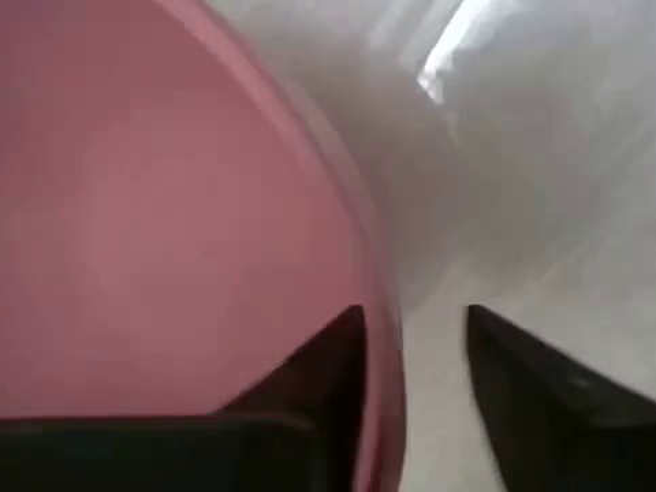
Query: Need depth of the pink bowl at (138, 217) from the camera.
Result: 15.5 cm
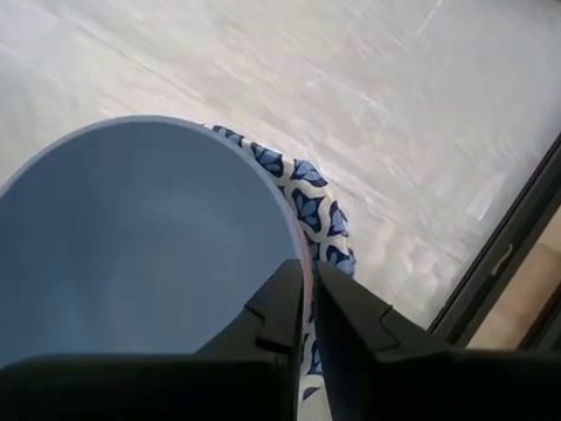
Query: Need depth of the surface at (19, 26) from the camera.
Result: 32.4 cm
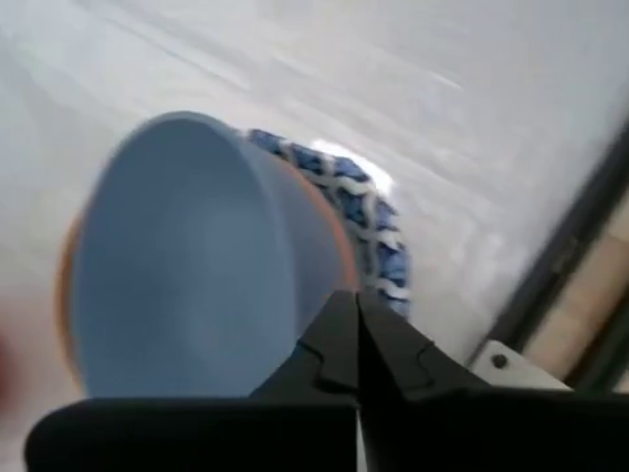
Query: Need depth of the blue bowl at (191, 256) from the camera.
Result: 20.9 cm
